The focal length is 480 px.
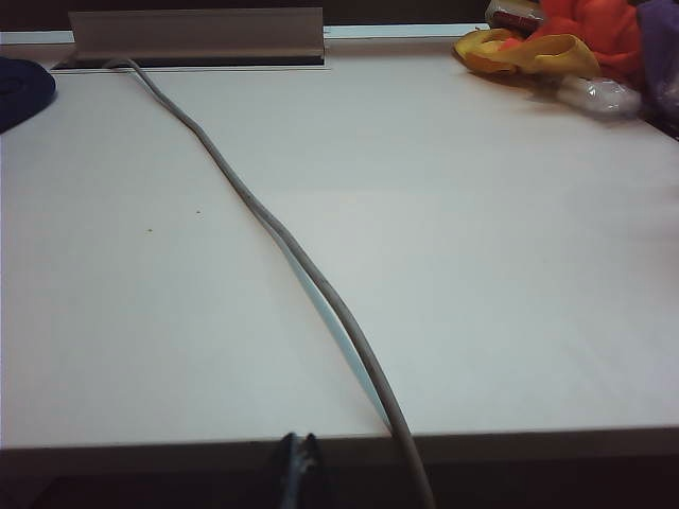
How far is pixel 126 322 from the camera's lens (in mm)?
278

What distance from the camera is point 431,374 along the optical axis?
24.5cm

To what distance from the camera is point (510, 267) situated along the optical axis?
1.029 feet

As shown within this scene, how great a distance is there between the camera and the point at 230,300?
29.2cm

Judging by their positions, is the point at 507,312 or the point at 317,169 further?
the point at 317,169

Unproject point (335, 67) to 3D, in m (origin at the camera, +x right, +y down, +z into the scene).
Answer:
(-0.013, -0.253, 0.658)

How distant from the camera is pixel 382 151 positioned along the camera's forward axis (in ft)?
1.489

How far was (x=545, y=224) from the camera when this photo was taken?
1.157 feet

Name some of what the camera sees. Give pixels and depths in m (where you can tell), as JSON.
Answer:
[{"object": "grey cable", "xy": [291, 243]}, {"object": "slipper", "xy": [21, 91], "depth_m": 0.514}]

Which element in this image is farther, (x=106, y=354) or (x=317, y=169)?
(x=317, y=169)

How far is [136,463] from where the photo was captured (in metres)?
0.219

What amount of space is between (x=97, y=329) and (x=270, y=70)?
18.88 inches

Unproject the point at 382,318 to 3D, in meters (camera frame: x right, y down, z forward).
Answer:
(0.021, 0.038, 0.278)

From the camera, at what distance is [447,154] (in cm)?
44.6

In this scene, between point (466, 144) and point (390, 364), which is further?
point (466, 144)

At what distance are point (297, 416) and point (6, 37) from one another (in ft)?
2.758

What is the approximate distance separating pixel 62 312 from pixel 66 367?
4.6 cm

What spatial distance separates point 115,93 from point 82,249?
12.88 inches
